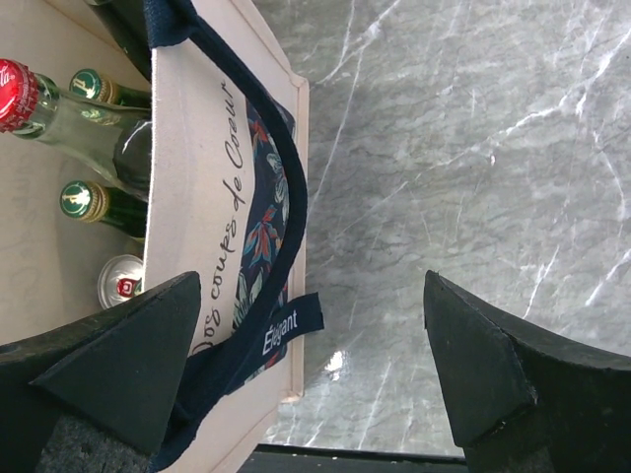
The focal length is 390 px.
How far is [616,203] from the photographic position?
1.134 ft

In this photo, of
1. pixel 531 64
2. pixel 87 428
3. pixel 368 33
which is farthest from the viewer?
pixel 368 33

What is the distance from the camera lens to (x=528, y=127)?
0.367 m

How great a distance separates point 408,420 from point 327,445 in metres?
0.087

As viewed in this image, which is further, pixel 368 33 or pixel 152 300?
pixel 368 33

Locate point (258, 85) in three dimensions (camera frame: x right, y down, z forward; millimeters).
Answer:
(-37, -87, 224)

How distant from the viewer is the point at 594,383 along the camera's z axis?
0.054 m

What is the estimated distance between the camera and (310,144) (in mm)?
416

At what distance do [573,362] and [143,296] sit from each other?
0.358ft

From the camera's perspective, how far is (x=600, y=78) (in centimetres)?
35.6

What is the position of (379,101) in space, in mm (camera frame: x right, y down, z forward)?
(58, -138, 403)

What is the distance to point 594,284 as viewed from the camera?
34.5 centimetres

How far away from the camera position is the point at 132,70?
343mm

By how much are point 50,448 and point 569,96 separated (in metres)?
0.439

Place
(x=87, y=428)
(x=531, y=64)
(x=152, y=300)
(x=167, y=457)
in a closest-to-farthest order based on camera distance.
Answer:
(x=87, y=428)
(x=152, y=300)
(x=167, y=457)
(x=531, y=64)

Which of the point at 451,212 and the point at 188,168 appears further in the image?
the point at 451,212

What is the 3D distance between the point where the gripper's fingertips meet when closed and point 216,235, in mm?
82

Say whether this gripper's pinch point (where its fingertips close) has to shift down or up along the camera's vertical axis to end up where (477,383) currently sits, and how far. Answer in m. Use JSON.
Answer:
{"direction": "down", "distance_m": 0.019}

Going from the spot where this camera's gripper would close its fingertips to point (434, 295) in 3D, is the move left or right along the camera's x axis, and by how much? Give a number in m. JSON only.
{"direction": "right", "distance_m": 0.044}

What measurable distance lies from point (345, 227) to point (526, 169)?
0.597 feet

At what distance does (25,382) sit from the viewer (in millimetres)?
63

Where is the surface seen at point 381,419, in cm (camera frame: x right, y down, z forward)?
(5.7, 18.2, 37.9)

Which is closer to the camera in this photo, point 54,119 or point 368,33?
point 54,119

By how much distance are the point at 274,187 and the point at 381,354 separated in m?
0.205

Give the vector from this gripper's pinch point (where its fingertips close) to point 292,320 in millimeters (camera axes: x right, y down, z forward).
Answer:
(-23, 62, 211)

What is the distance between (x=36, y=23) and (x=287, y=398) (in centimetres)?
37.4

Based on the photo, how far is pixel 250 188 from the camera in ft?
0.802
